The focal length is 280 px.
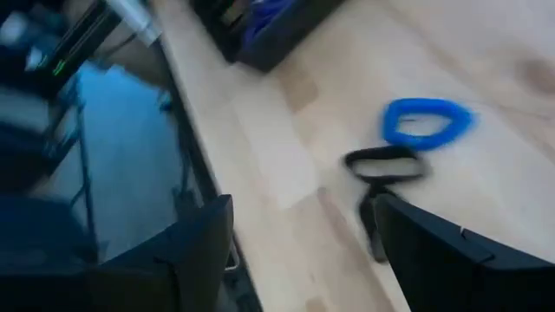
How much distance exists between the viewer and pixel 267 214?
0.806 feet

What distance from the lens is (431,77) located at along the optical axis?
208 mm

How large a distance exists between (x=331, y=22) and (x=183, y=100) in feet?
0.623

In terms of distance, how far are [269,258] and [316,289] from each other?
0.152ft

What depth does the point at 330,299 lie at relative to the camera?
204mm

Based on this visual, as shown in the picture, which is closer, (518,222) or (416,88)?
(518,222)

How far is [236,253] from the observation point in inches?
9.49

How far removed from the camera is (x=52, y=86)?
0.501 metres

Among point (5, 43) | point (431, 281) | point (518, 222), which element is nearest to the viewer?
point (431, 281)

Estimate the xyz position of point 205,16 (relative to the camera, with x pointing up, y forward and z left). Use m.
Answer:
(0.147, 0.291, 0.081)

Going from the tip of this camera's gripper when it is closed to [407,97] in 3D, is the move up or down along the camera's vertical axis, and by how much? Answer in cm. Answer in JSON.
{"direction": "up", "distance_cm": 6.3}

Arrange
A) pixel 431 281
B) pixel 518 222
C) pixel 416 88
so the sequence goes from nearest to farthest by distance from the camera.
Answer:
pixel 431 281 → pixel 518 222 → pixel 416 88

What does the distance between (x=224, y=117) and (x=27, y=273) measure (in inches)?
10.67

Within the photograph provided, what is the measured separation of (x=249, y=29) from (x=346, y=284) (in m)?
0.258

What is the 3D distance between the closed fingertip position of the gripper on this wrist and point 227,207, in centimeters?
3.3

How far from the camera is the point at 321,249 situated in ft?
0.709

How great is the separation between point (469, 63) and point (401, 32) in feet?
0.190

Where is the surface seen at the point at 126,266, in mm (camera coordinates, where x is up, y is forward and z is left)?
(-21, 54, 30)

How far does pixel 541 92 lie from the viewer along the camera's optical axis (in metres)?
0.174

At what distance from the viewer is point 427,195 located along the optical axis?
19.0 cm

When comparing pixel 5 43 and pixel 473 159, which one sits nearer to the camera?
pixel 473 159

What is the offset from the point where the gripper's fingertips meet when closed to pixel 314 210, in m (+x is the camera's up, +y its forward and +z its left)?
(-0.025, 0.117, -0.015)

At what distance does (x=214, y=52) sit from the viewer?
0.331 meters

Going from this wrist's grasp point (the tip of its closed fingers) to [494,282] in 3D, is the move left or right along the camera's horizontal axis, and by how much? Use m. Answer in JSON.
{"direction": "right", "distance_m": 0.031}

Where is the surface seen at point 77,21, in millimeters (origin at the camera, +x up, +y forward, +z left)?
(243, 498, 368)

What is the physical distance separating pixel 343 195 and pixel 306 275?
0.223 feet

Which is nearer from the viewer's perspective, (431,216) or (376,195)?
(431,216)
